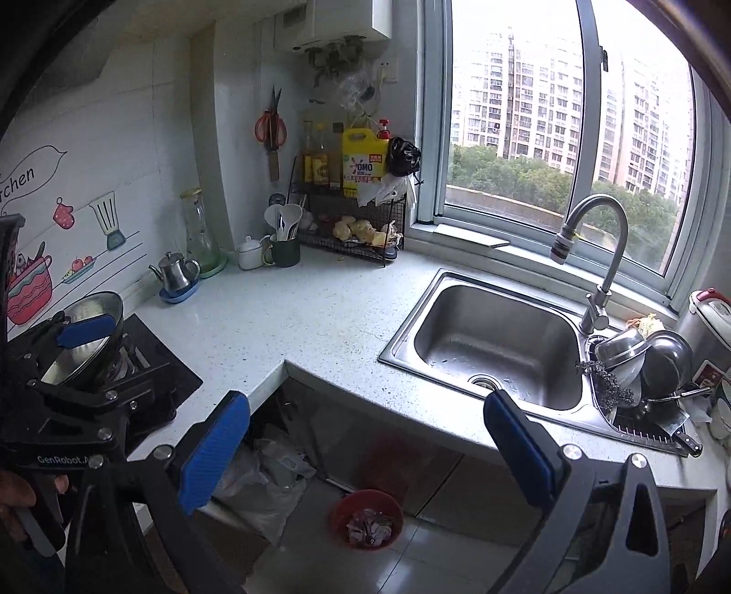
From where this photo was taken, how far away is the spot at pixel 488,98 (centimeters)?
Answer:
roughly 57.4 cm
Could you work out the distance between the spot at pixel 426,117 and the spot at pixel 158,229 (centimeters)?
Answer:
roughly 84.9 cm
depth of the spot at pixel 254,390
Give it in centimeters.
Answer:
roughly 42.7 cm
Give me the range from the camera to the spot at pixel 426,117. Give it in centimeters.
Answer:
roughly 65.1 cm
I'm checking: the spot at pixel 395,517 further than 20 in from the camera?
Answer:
yes
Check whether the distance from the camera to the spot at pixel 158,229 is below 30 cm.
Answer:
no
